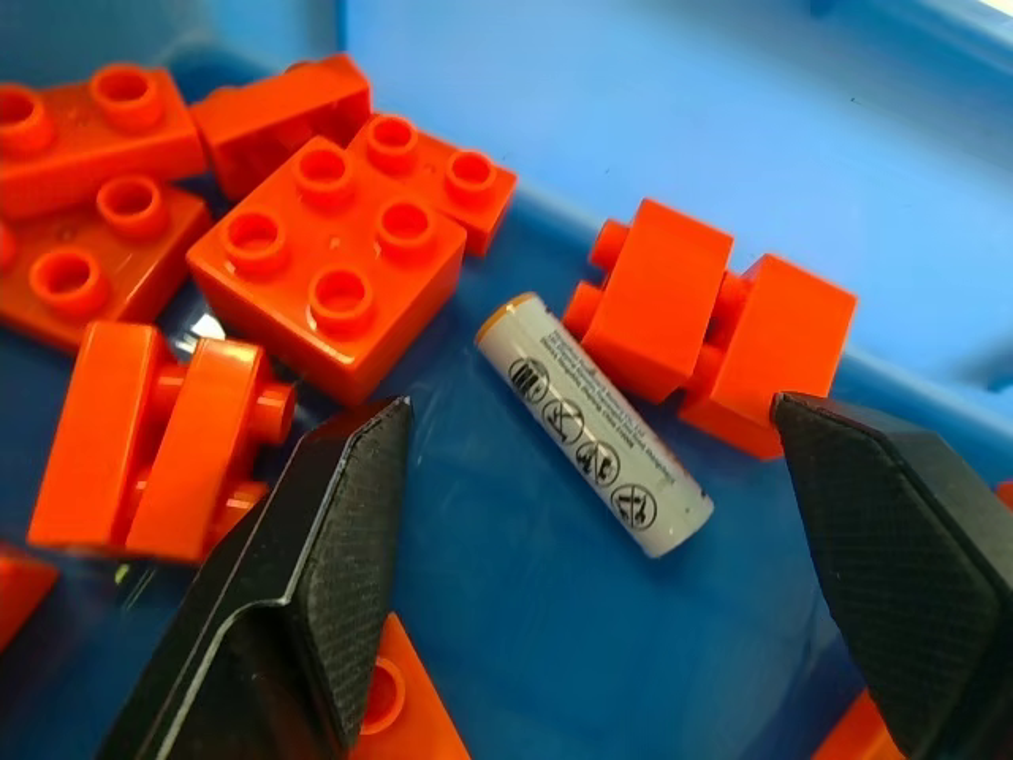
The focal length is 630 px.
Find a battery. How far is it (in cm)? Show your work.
Pixel: (592, 423)
Edge pixels: (501, 309), (688, 539)
Size in pixels = sqrt((688 - 501)^2 + (539 - 309)^2) = 296 px
Real size: about 4.8 cm
Depth = focal length * real size / size in pixels = 630 * 4.8 / 296 = 10.2 cm
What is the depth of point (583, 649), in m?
0.097
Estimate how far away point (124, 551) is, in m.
0.081
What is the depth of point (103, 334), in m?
0.086
